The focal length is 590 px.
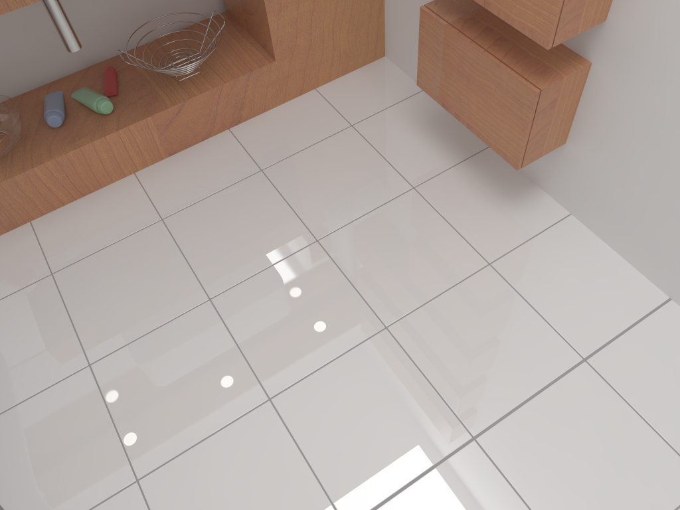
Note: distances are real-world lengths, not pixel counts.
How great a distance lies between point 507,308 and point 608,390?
29cm

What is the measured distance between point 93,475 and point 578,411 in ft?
3.57

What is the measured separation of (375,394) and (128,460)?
1.89 feet

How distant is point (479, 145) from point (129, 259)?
109 centimetres

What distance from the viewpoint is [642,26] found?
117 centimetres

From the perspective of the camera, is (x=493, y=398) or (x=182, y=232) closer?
(x=493, y=398)

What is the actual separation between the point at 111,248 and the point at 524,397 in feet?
3.85

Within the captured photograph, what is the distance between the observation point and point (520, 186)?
5.59ft

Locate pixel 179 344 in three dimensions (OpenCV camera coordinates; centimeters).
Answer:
(-40, 22, 148)

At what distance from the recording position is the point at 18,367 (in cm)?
148

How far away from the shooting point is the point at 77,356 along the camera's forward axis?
148cm

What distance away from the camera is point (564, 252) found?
5.12ft

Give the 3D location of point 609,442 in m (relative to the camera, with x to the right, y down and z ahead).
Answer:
(0.58, 0.40, 1.27)

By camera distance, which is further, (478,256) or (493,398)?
(478,256)

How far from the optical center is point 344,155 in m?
1.83

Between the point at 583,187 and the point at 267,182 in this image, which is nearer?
the point at 583,187

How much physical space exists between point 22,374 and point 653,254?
62.4 inches

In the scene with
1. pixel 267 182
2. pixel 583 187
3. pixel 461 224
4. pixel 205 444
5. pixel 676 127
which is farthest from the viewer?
pixel 267 182

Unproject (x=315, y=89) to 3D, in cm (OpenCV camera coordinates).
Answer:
(-8, -57, 202)

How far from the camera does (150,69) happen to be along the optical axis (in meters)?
1.70

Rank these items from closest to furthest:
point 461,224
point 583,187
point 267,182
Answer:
point 583,187, point 461,224, point 267,182

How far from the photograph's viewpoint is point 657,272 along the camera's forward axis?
1.46m

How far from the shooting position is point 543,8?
3.76ft
